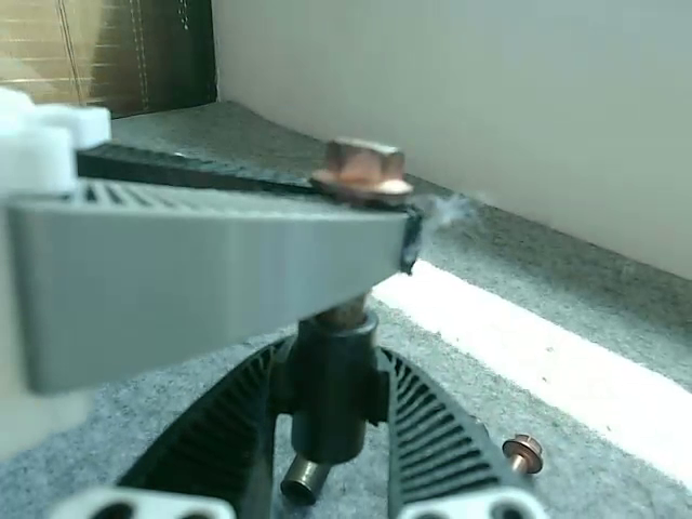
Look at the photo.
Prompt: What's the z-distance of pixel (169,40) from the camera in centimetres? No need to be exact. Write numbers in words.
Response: Sixty-seven centimetres

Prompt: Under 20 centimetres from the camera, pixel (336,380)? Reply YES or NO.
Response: YES

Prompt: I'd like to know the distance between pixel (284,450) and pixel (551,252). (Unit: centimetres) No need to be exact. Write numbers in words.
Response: Thirty centimetres

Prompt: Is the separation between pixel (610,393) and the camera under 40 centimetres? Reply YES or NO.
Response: YES

